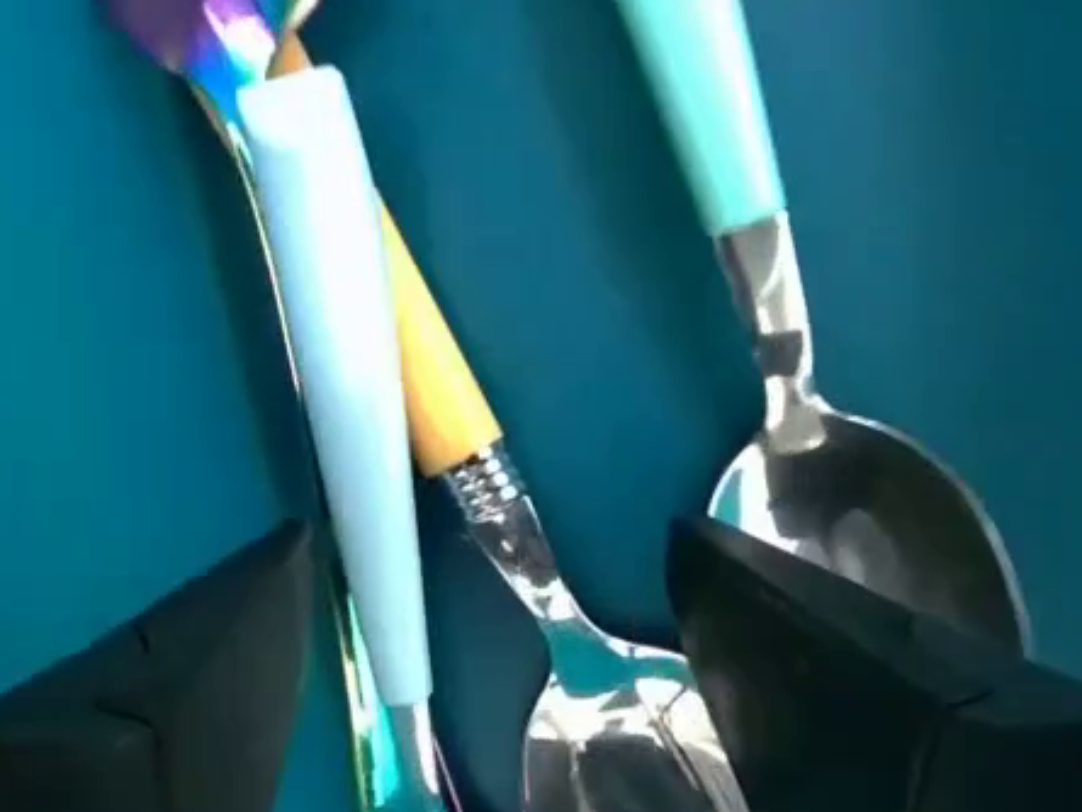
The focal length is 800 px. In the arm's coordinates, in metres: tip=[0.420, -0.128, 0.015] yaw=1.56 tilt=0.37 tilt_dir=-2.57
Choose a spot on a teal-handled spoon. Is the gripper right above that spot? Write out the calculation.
Teal-handled spoon: at (762, 261)
Spot straight below the gripper: (520, 547)
Offset right in the image: about 0.033 m
Offset up in the image: about 0.040 m
Image right, in the arm's axes = (cos(yaw), sin(yaw)) = (cos(1.56), sin(1.56)) = (0.011, 1.000)
Image up, in the arm's axes = (-sin(yaw), cos(yaw)) = (-1.000, 0.011)
Move = offset right * image right + offset up * image up = 0.033 * (0.011, 1.000) + 0.040 * (-1.000, 0.011) = (-0.040, 0.033) m
Goal = tip + move = (0.420, -0.128) + (-0.040, 0.033) = (0.380, -0.095) m
Distance to move = sqrt((-0.040)^2 + 0.033^2) = 0.052 m
Lined up (within 0.02 m)? 0.052 >= 0.02, so no
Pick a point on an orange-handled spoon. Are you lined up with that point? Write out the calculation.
Orange-handled spoon: at (446, 419)
Spot straight below the gripper: (520, 547)
Offset right in the image: about -0.010 m
Offset up in the image: about 0.019 m
Image right, in the arm's axes = (cos(yaw), sin(yaw)) = (cos(1.56), sin(1.56)) = (0.011, 1.000)
Image up, in the arm's axes = (-sin(yaw), cos(yaw)) = (-1.000, 0.011)
Move = offset right * image right + offset up * image up = -0.010 * (0.011, 1.000) + 0.019 * (-1.000, 0.011) = (-0.019, -0.010) m
Goal = tip + move = (0.420, -0.128) + (-0.019, -0.010) = (0.401, -0.138) m
Distance to move = sqrt((-0.019)^2 + (-0.010)^2) = 0.021 m
Lined up (within 0.02 m)? 0.021 >= 0.02, so no
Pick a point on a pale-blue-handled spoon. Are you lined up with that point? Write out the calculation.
Pale-blue-handled spoon: at (339, 455)
Spot straight below the gripper: (520, 547)
Offset right in the image: about -0.023 m
Offset up in the image: about 0.014 m
Image right, in the arm's axes = (cos(yaw), sin(yaw)) = (cos(1.56), sin(1.56)) = (0.011, 1.000)
Image up, in the arm's axes = (-sin(yaw), cos(yaw)) = (-1.000, 0.011)
Move = offset right * image right + offset up * image up = -0.023 * (0.011, 1.000) + 0.014 * (-1.000, 0.011) = (-0.014, -0.023) m
Goal = tip + move = (0.420, -0.128) + (-0.014, -0.023) = (0.406, -0.151) m
Distance to move = sqrt((-0.014)^2 + (-0.023)^2) = 0.027 m
Lined up (within 0.02 m)? 0.027 >= 0.02, so no
